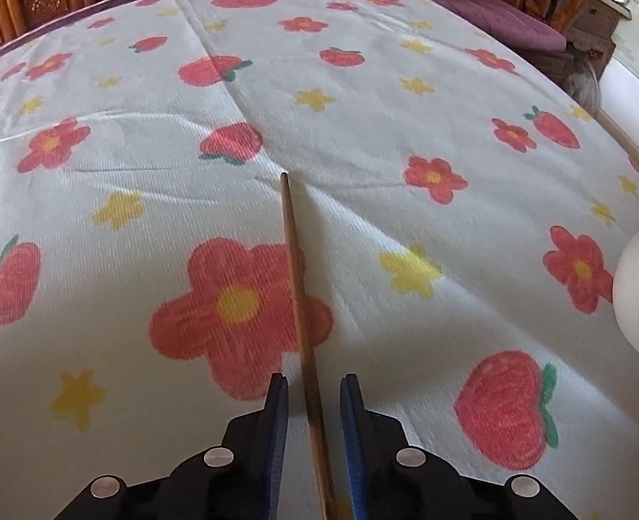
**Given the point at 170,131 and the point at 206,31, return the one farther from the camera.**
the point at 206,31

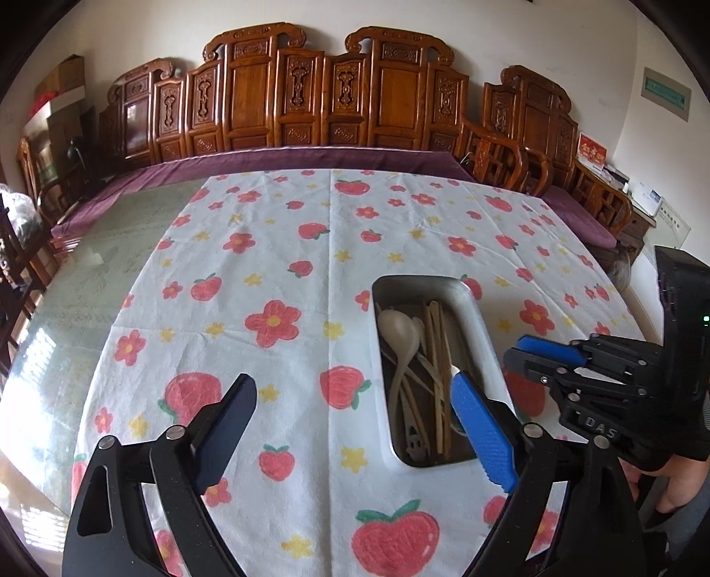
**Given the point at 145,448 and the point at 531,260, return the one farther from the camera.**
the point at 531,260

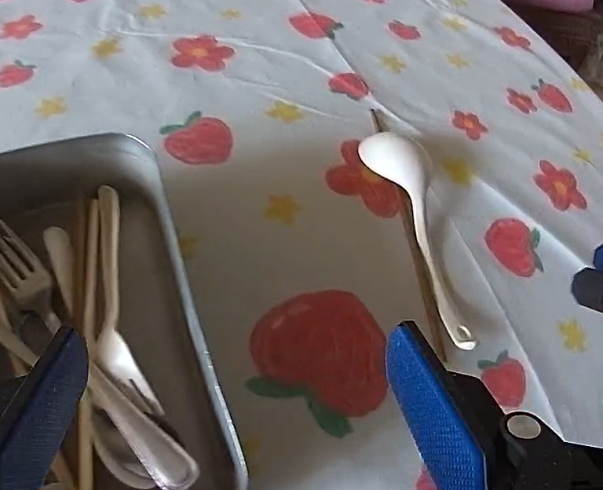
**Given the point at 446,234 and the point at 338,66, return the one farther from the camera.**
the point at 338,66

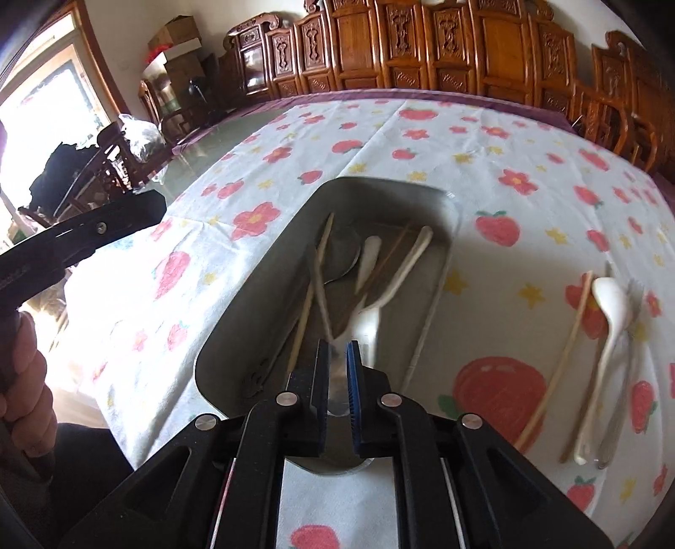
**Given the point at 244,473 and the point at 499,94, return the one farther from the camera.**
the point at 499,94

